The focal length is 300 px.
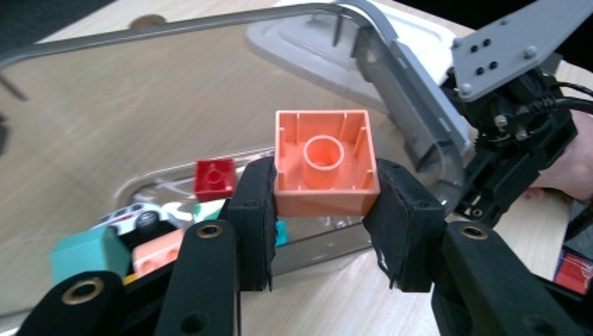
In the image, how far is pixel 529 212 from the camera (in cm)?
26.5

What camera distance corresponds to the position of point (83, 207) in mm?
227

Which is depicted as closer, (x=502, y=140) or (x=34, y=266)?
(x=34, y=266)

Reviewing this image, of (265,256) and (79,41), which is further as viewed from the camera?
(79,41)

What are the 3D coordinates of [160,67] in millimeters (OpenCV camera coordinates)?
(-96, -71, 213)

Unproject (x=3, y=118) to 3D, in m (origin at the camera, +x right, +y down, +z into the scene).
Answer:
(-0.170, -0.029, 0.176)

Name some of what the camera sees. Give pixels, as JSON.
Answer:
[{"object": "orange brick", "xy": [323, 164]}]

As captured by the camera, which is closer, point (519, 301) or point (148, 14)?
point (519, 301)

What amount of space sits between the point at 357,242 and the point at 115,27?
45.2 cm

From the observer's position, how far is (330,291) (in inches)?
9.02

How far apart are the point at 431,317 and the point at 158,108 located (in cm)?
26.1

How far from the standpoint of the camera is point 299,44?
0.218m

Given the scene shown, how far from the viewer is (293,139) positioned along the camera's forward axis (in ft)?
0.373

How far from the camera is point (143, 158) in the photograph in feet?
0.906

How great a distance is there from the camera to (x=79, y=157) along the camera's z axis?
232mm

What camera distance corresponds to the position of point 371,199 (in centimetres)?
9.4

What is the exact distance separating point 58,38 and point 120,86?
277 mm

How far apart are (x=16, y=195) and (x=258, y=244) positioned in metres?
0.180
